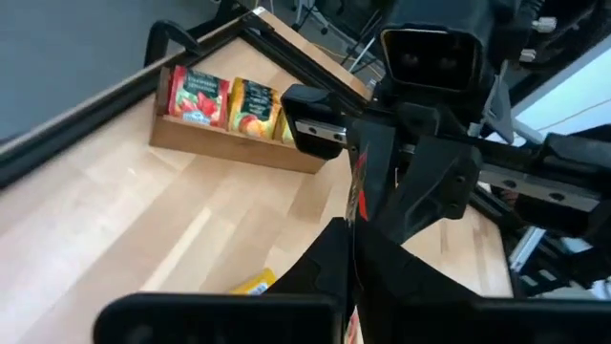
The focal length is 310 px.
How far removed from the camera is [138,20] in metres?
1.784

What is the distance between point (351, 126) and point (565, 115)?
10.527 feet

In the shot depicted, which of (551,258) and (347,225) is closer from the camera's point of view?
(347,225)

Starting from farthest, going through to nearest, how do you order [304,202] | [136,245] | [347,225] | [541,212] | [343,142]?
[304,202] > [136,245] > [343,142] > [541,212] > [347,225]

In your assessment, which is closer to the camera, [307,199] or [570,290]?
[307,199]

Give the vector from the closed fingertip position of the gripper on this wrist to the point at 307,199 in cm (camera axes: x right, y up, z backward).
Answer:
(-1.1, -1.6, -34.7)

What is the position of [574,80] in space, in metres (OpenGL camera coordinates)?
(2.173, 0.771, -2.501)

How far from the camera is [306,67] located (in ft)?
2.182

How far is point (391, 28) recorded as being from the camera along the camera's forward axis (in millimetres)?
154

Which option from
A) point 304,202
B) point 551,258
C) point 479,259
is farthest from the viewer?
point 551,258

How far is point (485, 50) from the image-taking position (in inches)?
5.78

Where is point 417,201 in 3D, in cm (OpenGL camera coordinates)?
(5.4, -1.3, -15.4)

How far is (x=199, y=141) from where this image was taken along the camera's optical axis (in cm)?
38.6

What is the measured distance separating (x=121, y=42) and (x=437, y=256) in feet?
5.982

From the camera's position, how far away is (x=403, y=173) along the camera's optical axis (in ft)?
0.631

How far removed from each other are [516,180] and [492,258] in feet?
1.779

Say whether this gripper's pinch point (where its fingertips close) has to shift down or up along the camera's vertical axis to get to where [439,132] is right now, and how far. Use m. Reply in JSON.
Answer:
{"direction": "up", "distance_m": 0.043}

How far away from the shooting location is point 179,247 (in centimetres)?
32.1

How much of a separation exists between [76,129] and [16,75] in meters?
1.315

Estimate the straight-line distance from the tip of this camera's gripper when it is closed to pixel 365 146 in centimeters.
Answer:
7.8

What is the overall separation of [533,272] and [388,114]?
789 mm

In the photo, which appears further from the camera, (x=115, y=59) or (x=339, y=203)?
(x=115, y=59)

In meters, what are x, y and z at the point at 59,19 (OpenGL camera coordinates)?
(-1.205, 0.753, -1.483)

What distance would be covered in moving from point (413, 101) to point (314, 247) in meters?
0.136

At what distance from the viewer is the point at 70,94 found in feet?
4.201

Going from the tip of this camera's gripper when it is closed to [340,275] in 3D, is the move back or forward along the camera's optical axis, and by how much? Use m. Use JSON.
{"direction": "back", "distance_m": 0.046}

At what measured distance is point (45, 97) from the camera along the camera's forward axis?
121.7 centimetres
